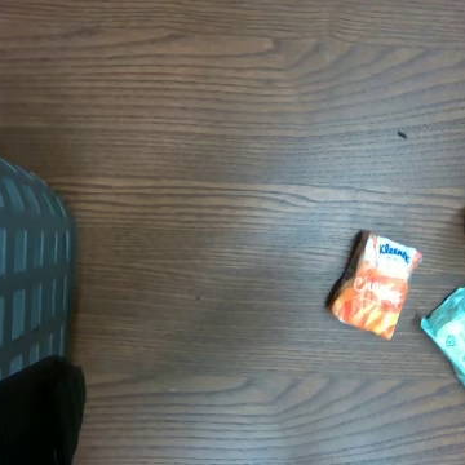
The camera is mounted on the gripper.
Question: Would the orange tissue pack turn out narrow enough for fingers spreading to 30 mm? (yes/no)
Answer: no

Question: The camera is staying still. Which way should the orange tissue pack move so it's centred from side to side in the photo?
Answer: left

